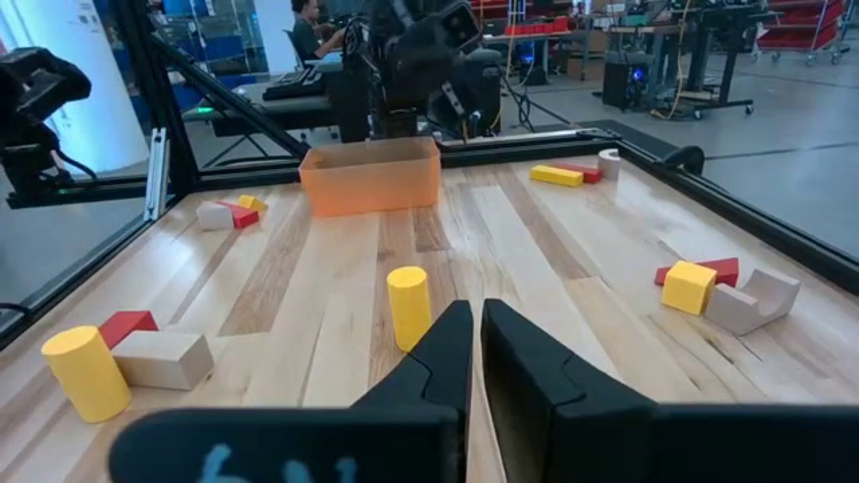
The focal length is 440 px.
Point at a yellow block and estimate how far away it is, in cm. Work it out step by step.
Position in the image: (407, 279)
Endpoints: (392, 311), (429, 305)
Apparent size = sqrt((429 - 392)^2 + (311 - 305)^2) = 37 px
Actual size ≈ 2.8 cm
Depth = focal length * actual size / apparent size = 440 * 2.8 / 37 = 33.3 cm
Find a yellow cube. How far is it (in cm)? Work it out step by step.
Position in the image: (690, 279)
Endpoints: (680, 309), (695, 265)
Apparent size = sqrt((695 - 680)^2 + (309 - 265)^2) = 46 px
Actual size ≈ 3.9 cm
Depth = focal length * actual size / apparent size = 440 * 3.9 / 46 = 37.3 cm
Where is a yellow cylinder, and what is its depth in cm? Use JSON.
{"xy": [75, 350], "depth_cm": 26.9}
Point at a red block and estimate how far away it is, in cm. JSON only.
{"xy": [124, 322], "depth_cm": 34.3}
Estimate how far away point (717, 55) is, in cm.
488.5
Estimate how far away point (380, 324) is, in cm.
37.1
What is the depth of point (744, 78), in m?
5.21
